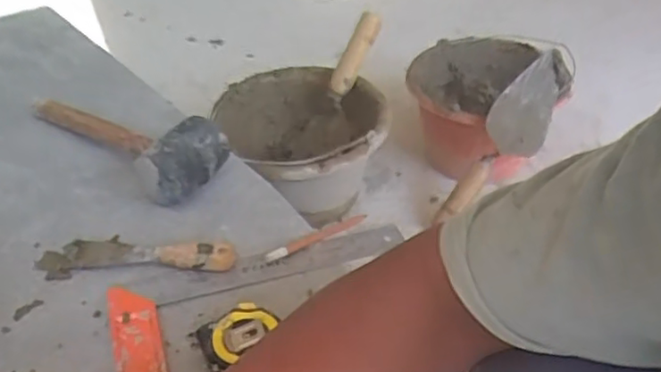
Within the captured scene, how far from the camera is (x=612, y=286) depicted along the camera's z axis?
0.27 m

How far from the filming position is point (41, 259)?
633 mm

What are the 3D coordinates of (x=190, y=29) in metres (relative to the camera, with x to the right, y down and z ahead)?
(-0.297, -0.331, 1.359)

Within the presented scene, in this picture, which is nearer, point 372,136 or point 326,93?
point 372,136

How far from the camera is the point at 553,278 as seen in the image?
11.44 inches

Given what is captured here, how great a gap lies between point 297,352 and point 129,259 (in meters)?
0.34

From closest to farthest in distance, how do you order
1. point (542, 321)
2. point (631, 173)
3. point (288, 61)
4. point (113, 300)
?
point (631, 173), point (542, 321), point (113, 300), point (288, 61)

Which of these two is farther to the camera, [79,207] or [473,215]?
[79,207]

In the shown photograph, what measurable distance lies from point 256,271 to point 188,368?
122mm

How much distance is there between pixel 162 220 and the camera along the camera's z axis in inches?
27.07

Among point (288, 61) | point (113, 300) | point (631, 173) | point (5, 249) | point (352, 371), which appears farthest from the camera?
point (288, 61)

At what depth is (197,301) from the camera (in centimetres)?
59.0

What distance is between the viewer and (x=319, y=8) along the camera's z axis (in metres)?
1.45

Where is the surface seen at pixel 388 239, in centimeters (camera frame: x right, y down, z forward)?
(6.1, 5.7, 66.8)

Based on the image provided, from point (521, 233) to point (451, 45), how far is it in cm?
77.5

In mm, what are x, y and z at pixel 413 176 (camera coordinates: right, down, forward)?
(132, -15, 1021)

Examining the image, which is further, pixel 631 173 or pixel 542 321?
pixel 542 321

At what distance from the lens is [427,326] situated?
1.108 feet

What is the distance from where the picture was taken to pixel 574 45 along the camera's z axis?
1415 mm

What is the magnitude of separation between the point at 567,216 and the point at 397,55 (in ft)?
3.75

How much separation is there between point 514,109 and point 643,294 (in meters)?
0.65

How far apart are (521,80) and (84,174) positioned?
0.58 m

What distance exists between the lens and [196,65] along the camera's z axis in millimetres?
1428
